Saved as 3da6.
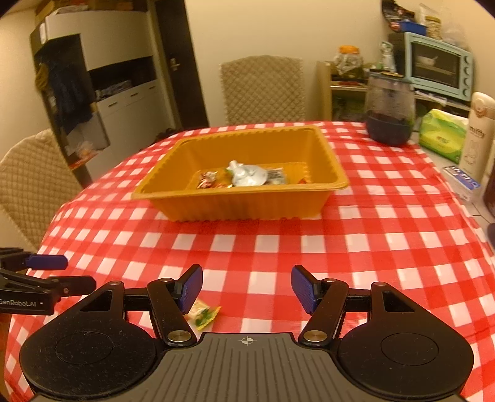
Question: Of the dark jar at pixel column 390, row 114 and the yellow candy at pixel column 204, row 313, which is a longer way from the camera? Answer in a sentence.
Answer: Comparing how far the dark jar at pixel column 390, row 114 and the yellow candy at pixel column 204, row 313 are from the camera, the farther is the dark jar.

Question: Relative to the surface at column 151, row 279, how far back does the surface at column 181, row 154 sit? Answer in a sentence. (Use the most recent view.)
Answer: The front-to-back separation from the surface at column 151, row 279 back to the surface at column 181, row 154 is 158 millimeters.

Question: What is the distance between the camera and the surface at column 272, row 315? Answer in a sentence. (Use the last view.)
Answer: Seen from the camera, the surface at column 272, row 315 lies at a depth of 204 millimeters.

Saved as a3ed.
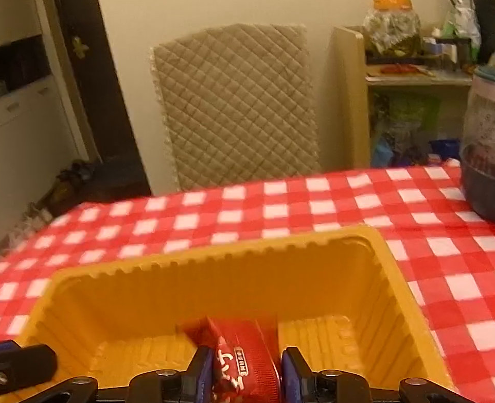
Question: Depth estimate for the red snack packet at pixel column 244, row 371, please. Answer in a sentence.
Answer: From the lens, the red snack packet at pixel column 244, row 371 is about 119 millimeters away.

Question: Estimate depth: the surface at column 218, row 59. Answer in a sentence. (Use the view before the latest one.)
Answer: The camera sees the surface at column 218, row 59 at a depth of 1191 millimeters.

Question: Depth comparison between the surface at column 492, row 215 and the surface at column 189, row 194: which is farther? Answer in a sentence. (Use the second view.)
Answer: Comparing how far the surface at column 492, row 215 and the surface at column 189, row 194 are from the camera, the farther is the surface at column 189, row 194.

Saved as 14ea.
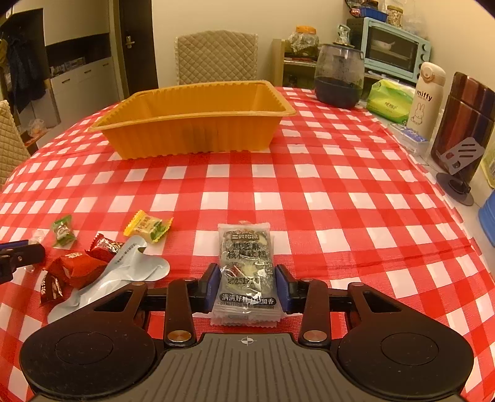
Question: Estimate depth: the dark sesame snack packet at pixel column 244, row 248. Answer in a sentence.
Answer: The image puts the dark sesame snack packet at pixel column 244, row 248 at a depth of 151 millimeters.

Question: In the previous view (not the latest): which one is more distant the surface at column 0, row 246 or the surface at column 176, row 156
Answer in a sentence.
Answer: Depth comparison of the surface at column 0, row 246 and the surface at column 176, row 156: the farther is the surface at column 0, row 246.

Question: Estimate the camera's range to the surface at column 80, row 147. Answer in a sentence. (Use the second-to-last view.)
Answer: Seen from the camera, the surface at column 80, row 147 lies at a depth of 3017 millimeters.

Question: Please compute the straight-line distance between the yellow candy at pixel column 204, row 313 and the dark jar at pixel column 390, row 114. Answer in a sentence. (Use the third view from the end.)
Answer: The vector from the yellow candy at pixel column 204, row 313 to the dark jar at pixel column 390, row 114 has a length of 509 millimeters.

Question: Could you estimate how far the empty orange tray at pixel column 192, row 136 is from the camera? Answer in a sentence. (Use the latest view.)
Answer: Relative to the camera, the empty orange tray at pixel column 192, row 136 sits at a depth of 281 millimeters.

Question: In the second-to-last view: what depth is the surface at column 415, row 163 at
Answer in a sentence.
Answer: The depth of the surface at column 415, row 163 is 1045 millimeters.

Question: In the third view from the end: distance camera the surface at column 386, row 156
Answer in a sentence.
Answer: The surface at column 386, row 156 sits 409 millimeters from the camera.

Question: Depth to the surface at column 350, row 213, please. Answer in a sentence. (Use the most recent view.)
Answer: From where the picture was taken, the surface at column 350, row 213 is about 228 millimeters away.

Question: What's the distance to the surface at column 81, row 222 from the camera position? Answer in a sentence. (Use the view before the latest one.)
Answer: From where the picture was taken, the surface at column 81, row 222 is about 527 millimeters away.

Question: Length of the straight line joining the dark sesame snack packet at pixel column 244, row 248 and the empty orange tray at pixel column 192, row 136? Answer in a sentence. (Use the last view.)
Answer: The real-world distance between the dark sesame snack packet at pixel column 244, row 248 and the empty orange tray at pixel column 192, row 136 is approximately 191 millimeters.

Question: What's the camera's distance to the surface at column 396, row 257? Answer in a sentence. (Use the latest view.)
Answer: The image puts the surface at column 396, row 257 at a depth of 185 millimeters.

